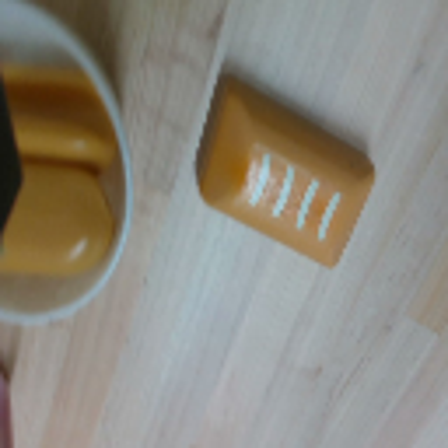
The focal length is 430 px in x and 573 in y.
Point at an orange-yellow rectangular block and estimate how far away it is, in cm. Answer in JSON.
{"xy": [264, 166], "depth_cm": 22.5}
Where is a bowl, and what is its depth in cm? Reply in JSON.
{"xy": [29, 36], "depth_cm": 21.5}
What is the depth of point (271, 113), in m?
0.228
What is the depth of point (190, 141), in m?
0.245
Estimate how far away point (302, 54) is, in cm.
22.9
